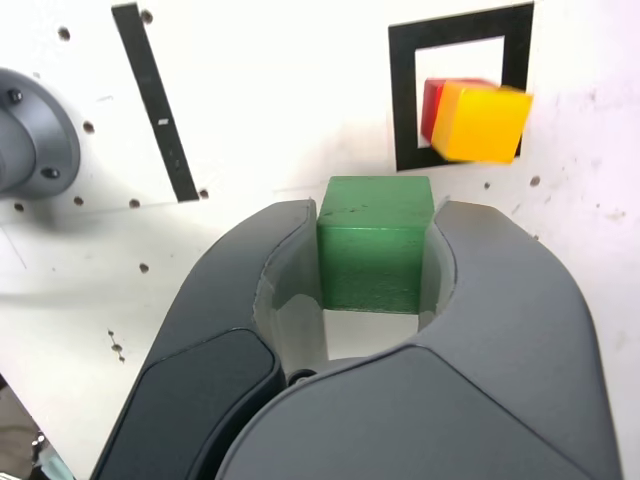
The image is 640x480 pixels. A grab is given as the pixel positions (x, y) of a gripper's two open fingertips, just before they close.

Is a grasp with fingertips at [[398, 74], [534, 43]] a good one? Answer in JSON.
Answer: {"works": false, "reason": "slips"}

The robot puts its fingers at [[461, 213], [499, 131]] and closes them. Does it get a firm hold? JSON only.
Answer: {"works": false, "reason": "finger_hits_object"}

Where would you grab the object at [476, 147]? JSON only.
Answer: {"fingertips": [[408, 135], [535, 103]]}

